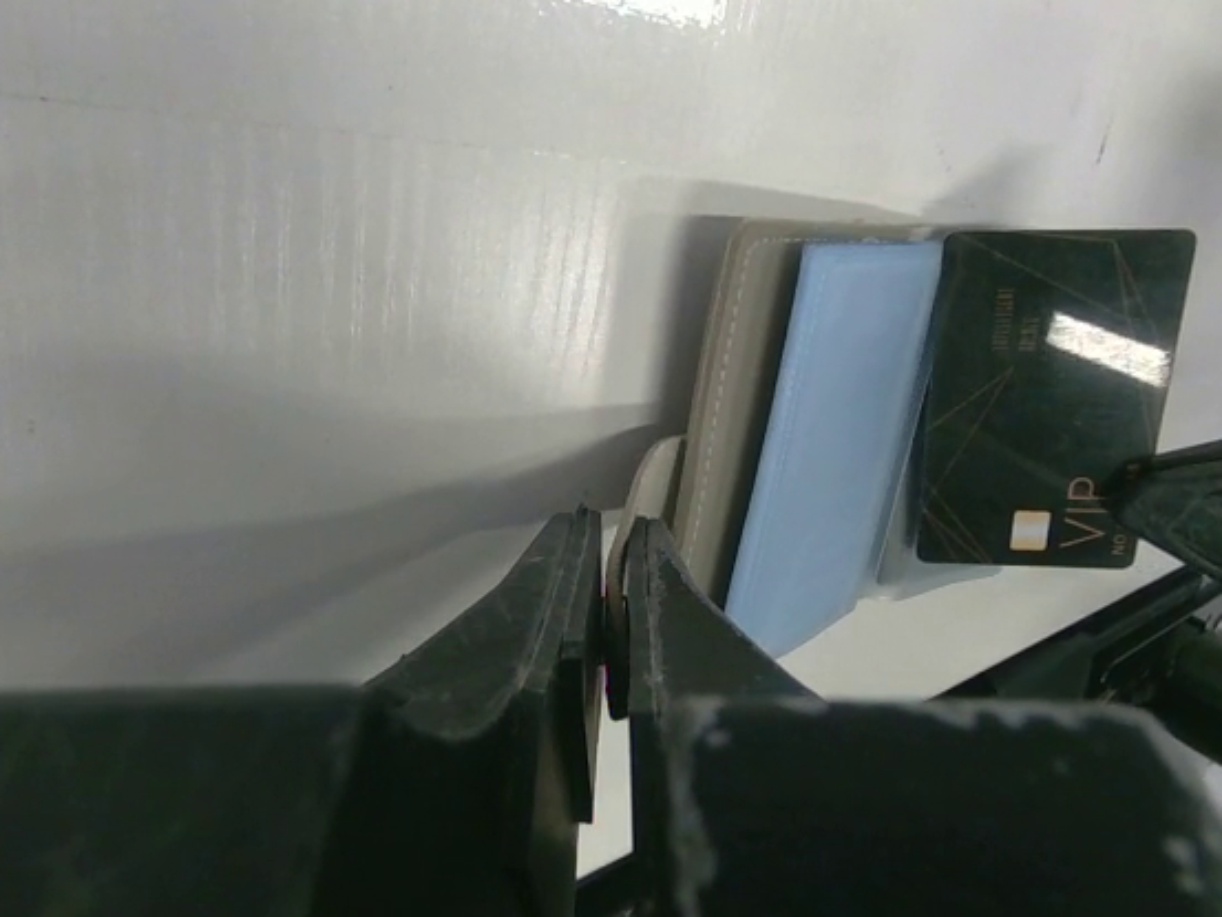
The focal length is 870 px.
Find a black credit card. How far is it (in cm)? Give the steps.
Pixel: (1055, 325)
Edges: (1031, 564), (1069, 233)
Size in the image = √((1069 − 1031)² + (564 − 233)²) = 333 px
Actual size ≈ 8.1 cm
Depth = focal length × actual size ÷ size in the image = 870 × 8.1 ÷ 333 = 21.2 cm
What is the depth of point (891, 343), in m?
0.182
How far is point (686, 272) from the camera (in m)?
0.158
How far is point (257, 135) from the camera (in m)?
0.106
